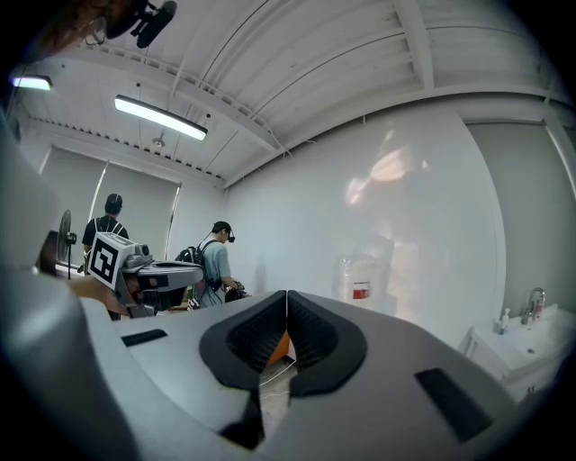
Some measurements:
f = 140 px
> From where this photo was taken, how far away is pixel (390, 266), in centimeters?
81.7 cm
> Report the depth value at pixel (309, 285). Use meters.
1.243 m
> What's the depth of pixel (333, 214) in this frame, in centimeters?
121.6 cm
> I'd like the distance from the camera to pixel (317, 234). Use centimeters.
129.8 cm
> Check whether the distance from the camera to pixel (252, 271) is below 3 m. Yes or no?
yes
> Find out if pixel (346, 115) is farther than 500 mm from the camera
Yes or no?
yes
